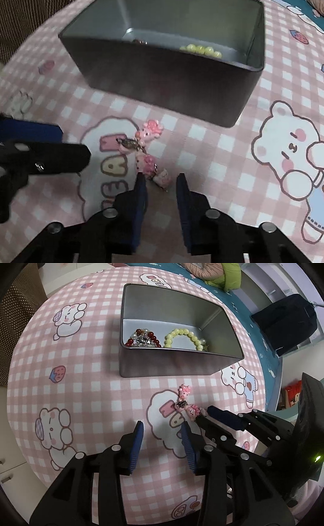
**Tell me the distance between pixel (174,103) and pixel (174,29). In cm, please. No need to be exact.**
Roughly 10 cm.

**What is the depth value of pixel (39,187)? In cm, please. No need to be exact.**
The depth is 14 cm.

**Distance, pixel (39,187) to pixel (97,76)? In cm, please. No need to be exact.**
About 11 cm apart.

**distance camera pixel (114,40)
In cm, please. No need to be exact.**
10 cm.

